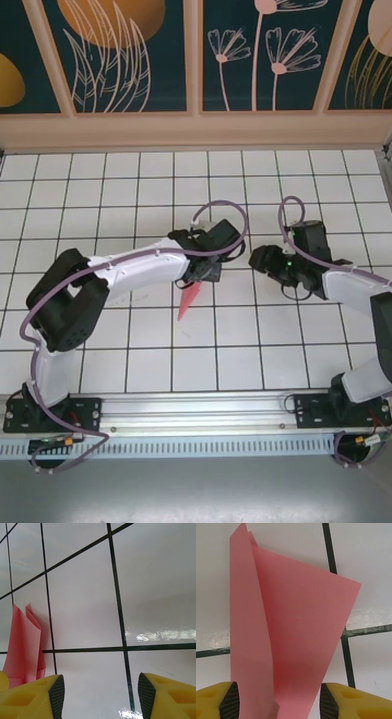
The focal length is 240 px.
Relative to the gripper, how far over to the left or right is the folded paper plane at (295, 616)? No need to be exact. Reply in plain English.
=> Best guess: 1 cm right.
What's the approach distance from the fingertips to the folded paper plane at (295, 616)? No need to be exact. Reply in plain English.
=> 6 cm from the fingertips.
